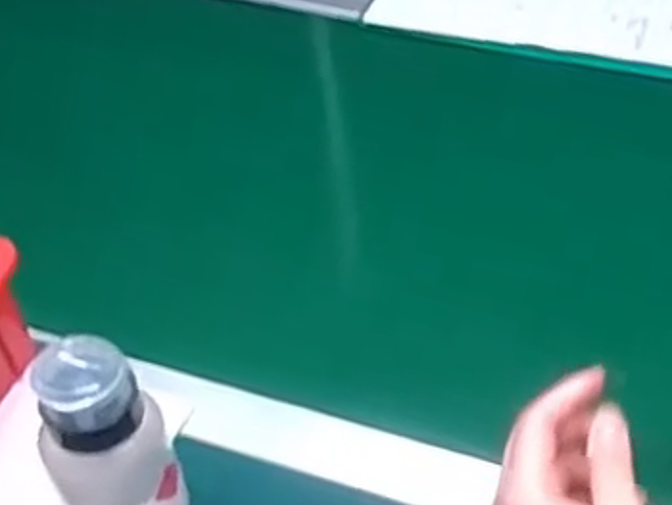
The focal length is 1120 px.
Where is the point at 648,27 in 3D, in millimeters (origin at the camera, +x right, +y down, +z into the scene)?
(252, -181, 897)

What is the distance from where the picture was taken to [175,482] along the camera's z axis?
1.879ft

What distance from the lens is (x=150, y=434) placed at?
560 mm

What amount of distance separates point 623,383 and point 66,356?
579 mm

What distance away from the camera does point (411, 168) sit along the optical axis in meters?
1.399

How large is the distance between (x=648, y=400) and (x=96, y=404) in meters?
0.561

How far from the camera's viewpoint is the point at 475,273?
1.410 metres

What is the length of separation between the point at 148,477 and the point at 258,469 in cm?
7.8

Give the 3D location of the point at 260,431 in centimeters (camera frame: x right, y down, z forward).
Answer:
(-4.5, 10.8, 67.9)

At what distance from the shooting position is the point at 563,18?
911 millimetres

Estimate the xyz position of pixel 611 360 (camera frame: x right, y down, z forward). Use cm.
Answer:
(24.7, 9.6, 98.1)

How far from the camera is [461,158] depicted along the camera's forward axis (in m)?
1.340

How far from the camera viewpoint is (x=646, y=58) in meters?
0.874

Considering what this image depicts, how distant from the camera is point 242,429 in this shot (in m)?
0.674

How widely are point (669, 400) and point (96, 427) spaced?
551 mm

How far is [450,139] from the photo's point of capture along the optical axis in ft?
4.498
